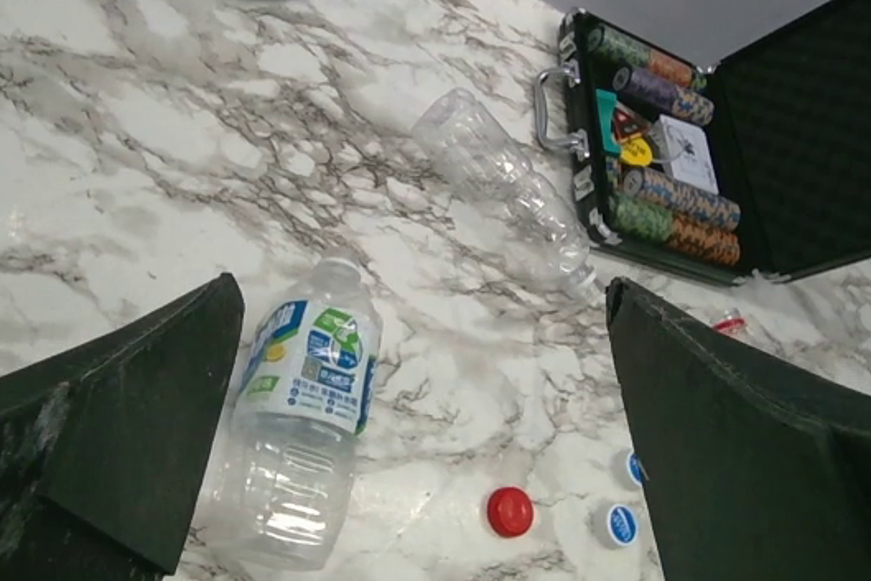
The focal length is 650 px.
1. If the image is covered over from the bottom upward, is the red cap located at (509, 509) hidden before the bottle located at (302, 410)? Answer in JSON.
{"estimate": "yes"}
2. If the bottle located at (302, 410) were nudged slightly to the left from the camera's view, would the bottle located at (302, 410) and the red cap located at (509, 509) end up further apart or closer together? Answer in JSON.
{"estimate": "further apart"}
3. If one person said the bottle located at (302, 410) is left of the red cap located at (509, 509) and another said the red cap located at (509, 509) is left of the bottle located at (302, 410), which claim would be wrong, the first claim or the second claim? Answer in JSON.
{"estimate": "the second claim"}
